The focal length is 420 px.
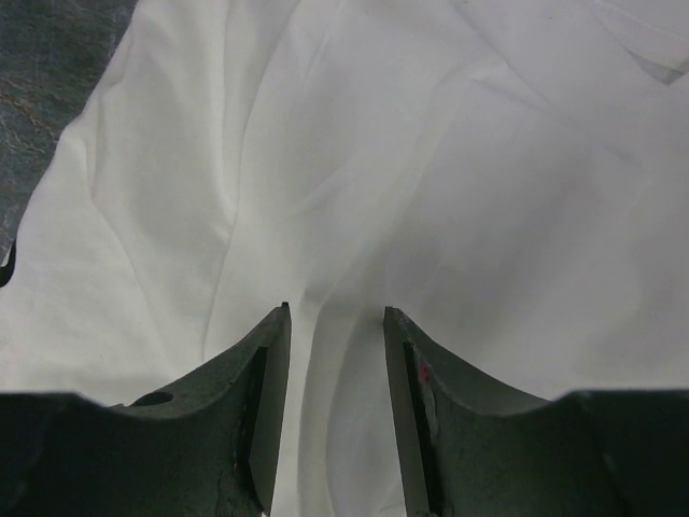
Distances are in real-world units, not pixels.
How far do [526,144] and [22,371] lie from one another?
0.736ft

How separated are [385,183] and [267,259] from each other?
5.2 cm

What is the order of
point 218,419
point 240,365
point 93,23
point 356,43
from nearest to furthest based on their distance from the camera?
point 218,419 < point 240,365 < point 356,43 < point 93,23

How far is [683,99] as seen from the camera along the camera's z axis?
0.142 m

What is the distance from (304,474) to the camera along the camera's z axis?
0.166 metres

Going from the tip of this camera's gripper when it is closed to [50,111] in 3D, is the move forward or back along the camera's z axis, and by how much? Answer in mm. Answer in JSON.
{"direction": "forward", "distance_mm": 27}

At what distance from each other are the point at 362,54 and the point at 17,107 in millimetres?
149

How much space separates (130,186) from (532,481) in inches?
5.85

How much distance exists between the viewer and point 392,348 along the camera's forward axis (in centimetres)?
12.8

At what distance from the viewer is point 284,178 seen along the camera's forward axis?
0.151 m

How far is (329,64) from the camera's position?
0.473 ft

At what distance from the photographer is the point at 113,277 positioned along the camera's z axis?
0.566 feet

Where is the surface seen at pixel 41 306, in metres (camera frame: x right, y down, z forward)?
(-0.126, 0.020, 0.174)

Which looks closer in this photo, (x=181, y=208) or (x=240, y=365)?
(x=240, y=365)

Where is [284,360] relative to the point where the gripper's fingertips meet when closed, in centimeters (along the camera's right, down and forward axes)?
(-1.6, 1.0, -2.0)

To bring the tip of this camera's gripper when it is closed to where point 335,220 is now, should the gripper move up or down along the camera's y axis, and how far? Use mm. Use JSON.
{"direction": "up", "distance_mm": 35}

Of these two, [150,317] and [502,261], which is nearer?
[502,261]

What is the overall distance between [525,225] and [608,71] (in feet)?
0.199

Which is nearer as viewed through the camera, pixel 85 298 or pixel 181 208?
pixel 181 208

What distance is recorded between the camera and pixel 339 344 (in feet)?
0.522

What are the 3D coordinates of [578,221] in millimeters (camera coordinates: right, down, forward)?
(82, -13, 145)

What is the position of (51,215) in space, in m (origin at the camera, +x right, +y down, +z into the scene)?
(-0.117, -0.018, 0.167)

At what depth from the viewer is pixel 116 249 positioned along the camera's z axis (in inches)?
6.62

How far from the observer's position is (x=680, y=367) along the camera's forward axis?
151 millimetres

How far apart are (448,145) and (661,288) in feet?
0.295

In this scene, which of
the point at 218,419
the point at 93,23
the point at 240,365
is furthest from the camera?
the point at 93,23

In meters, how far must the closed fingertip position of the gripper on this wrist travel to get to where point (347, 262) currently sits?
0.021
